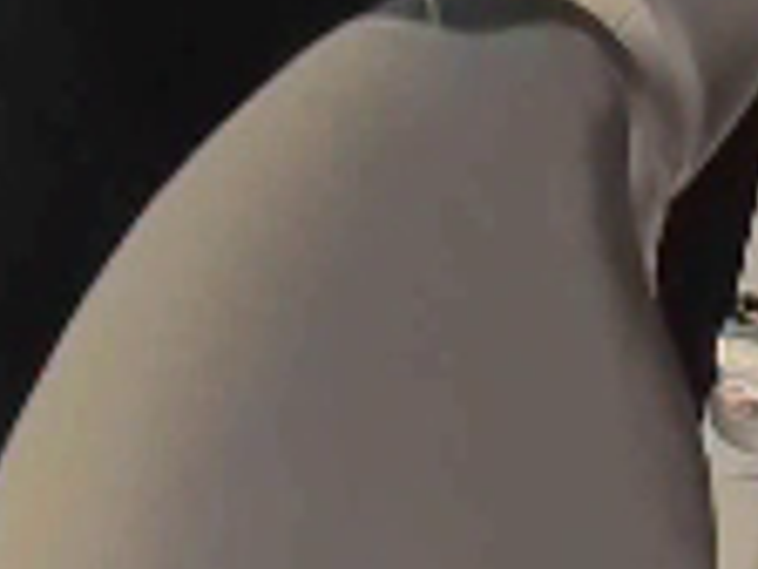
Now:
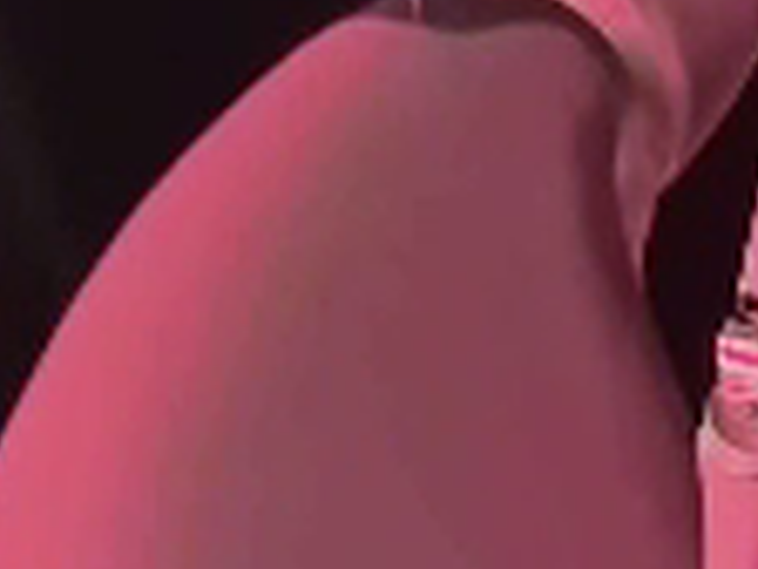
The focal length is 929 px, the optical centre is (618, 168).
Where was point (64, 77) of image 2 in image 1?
out of view
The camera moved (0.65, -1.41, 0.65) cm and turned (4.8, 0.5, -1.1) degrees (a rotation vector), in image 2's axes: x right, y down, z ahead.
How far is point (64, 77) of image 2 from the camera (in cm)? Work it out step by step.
Same point in image 1: out of view, so can't triangulate
Estimated depth ≈ 73.6 cm
